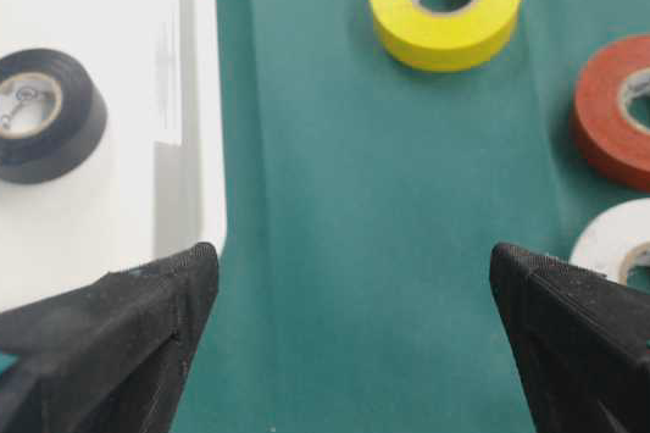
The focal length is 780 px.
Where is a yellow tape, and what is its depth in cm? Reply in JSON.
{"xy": [431, 40], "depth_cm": 37.2}
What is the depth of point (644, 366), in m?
0.10
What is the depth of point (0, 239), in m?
0.36
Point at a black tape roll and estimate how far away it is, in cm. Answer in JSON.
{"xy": [45, 83], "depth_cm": 37.9}
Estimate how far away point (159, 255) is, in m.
0.36
